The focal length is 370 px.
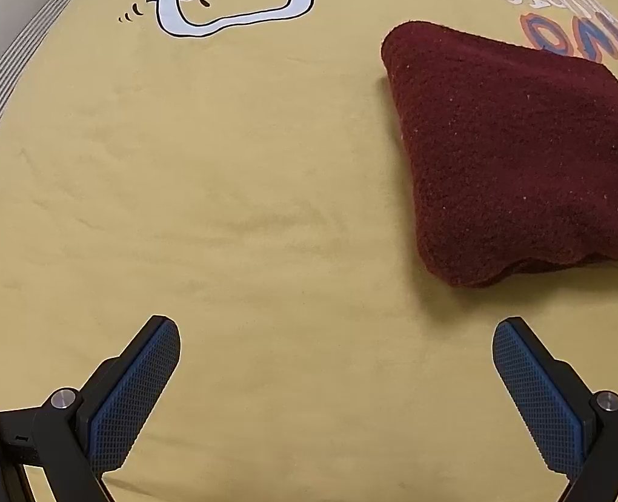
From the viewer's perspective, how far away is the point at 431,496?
21.2 cm

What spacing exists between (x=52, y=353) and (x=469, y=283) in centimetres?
35.4

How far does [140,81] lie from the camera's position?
1.292 feet

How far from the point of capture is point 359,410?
0.798 ft

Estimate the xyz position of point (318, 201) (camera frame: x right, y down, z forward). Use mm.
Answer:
(8, -40, 305)

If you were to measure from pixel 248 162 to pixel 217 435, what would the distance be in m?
0.23

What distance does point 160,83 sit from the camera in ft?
1.26

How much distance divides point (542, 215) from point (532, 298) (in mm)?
81

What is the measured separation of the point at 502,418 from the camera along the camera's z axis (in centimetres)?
22.6

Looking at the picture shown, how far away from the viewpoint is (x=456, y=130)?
230mm

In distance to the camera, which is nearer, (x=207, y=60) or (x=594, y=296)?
(x=594, y=296)

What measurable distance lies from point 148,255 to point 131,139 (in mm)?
143

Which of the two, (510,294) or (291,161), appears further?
(291,161)

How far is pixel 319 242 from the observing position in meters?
0.29

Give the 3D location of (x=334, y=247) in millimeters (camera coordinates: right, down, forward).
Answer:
(20, -2, 289)

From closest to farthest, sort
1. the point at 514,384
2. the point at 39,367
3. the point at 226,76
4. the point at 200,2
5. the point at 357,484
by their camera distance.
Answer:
the point at 514,384
the point at 357,484
the point at 39,367
the point at 226,76
the point at 200,2

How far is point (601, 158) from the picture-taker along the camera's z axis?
0.704 feet

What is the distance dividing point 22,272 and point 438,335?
0.41m

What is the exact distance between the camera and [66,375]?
27.0 cm

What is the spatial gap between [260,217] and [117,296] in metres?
0.14

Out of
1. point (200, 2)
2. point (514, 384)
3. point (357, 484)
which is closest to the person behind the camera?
point (514, 384)

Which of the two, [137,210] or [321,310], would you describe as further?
[137,210]

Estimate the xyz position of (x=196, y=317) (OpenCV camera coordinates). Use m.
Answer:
(-0.088, 0.053, 0.281)
